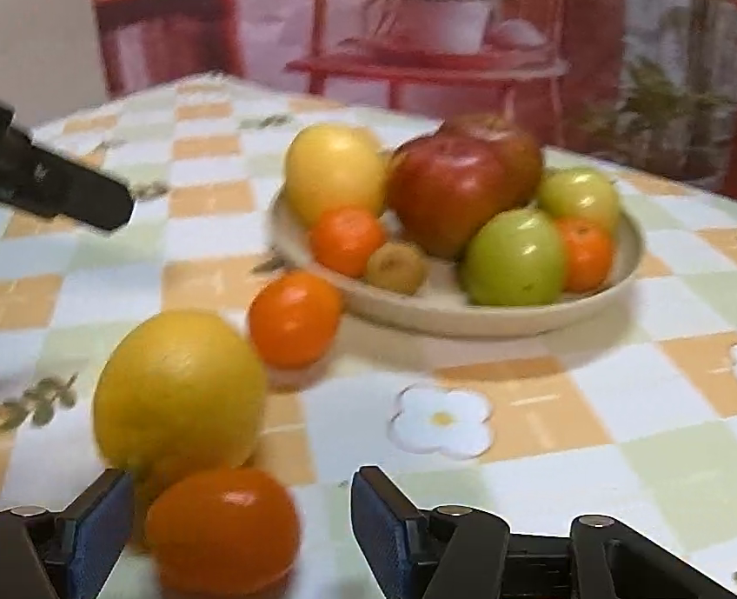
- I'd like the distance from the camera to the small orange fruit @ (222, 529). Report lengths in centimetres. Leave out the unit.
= 13.5
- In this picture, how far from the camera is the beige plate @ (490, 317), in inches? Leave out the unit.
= 9.9
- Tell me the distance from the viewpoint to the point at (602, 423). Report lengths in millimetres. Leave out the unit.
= 235
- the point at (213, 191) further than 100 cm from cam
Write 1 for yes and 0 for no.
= 0
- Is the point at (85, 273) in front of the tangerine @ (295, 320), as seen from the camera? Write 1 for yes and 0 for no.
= 0
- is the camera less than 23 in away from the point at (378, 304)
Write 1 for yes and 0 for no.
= 1
